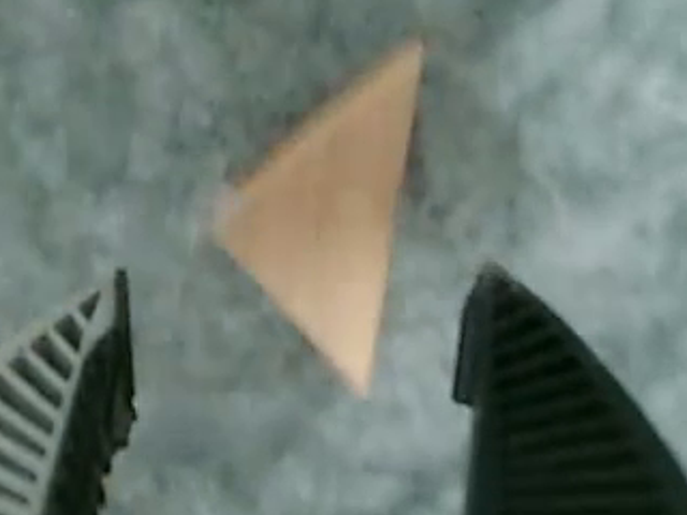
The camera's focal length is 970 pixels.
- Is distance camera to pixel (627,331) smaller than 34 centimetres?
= Yes
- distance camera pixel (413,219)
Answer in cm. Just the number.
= 13.6
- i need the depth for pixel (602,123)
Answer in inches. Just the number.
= 5.3
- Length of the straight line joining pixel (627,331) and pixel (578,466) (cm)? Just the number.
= 5.3
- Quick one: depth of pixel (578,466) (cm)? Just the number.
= 9.7
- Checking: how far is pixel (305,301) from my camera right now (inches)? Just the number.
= 5.4
